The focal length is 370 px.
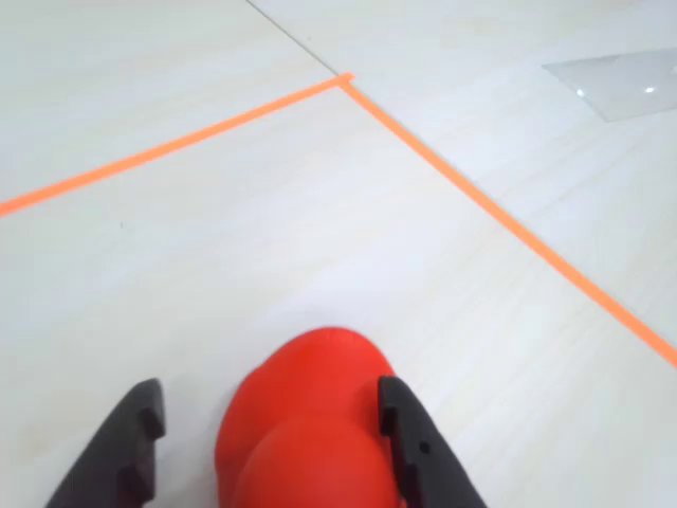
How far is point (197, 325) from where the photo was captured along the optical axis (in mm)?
160

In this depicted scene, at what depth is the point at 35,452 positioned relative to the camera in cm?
12.3

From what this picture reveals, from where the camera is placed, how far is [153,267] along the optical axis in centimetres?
17.6

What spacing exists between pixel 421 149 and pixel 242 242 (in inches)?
5.51

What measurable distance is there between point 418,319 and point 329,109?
0.538ft

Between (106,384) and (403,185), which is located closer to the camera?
(106,384)

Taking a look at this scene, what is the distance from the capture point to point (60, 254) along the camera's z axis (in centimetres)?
17.4

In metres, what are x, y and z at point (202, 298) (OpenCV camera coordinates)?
(-0.049, 0.010, 0.168)

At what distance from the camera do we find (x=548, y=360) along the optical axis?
0.168 metres

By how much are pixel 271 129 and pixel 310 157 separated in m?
0.033

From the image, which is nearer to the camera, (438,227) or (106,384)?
(106,384)

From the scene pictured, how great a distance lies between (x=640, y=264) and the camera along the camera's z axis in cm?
21.2

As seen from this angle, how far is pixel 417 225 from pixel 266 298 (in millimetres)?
99

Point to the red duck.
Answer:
(306, 429)

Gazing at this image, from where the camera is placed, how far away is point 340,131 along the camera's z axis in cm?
24.6

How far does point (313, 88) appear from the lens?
0.266 metres

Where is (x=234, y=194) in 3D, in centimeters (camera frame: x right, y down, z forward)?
(-4.2, -4.7, 20.6)
